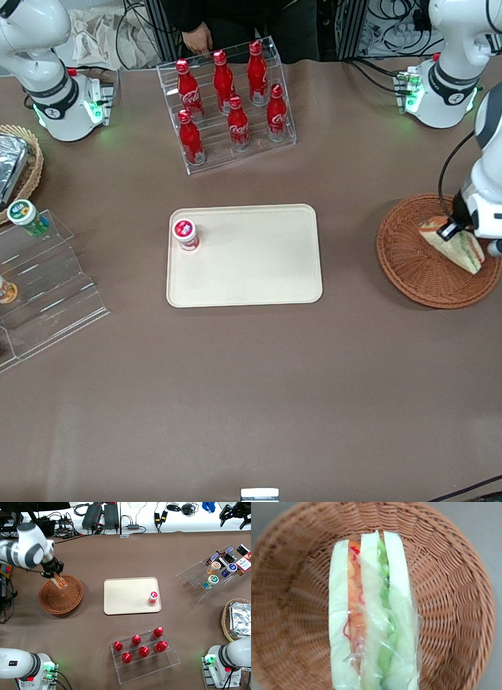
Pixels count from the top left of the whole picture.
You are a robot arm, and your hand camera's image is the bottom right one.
Query: Does the spot at <306, 517> appear deeper in the image than the sandwich at pixel <372, 643>? Yes or no?
Result: Yes
Query: What is the distance between the sandwich at pixel <372, 643> and the spot at <458, 573>, measured point to point in centimetres? Tell me briefly.
Result: It's about 20.2 centimeters.
Query: Find the difference in distance from the camera, the spot at <458, 573> versus the spot at <360, 582>. Report lengths in centimetres. Tell me briefly.
Result: By about 15.7 centimeters.
Query: camera to the basket at pixel <464, 594> distance pls
Report lengths in centimetres. Tell me briefly.
Result: Close to 30.8 centimeters.
Query: I'd like to know which is nearer the camera: the spot at <449, 666> or the spot at <366, 646>. Tell me briefly.
Result: the spot at <366, 646>
Query: Could you estimate how far the spot at <445, 514> is from the camera in centimetres? Tell me briefly.
Result: I'd say 32.6 centimeters.
